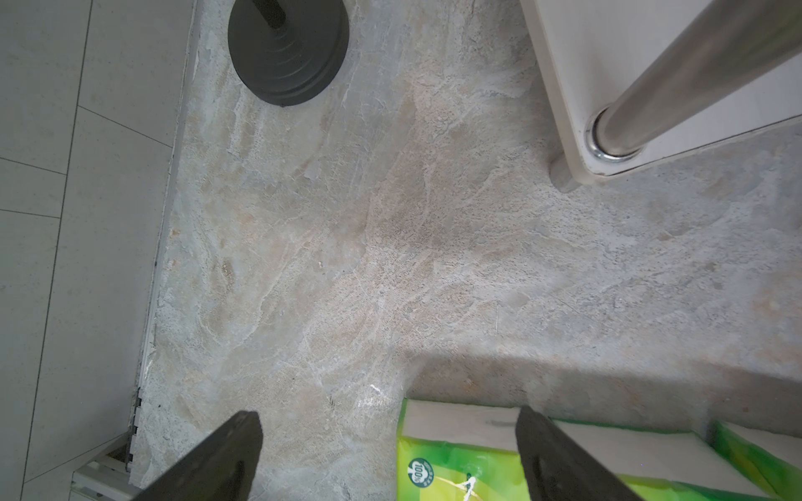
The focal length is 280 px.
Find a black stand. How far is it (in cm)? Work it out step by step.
Pixel: (289, 52)
Edge pixels: (229, 53), (346, 53)
Span in pixels = 346 - 229 = 117 px
True span: about 10.6 cm
Distance = focal length * true span / span in pixels = 280 * 10.6 / 117 = 25.4 cm
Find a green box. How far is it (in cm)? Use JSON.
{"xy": [455, 455], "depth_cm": 16.5}
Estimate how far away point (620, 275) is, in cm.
20.5
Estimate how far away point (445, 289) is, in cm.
22.9
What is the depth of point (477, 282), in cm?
22.4
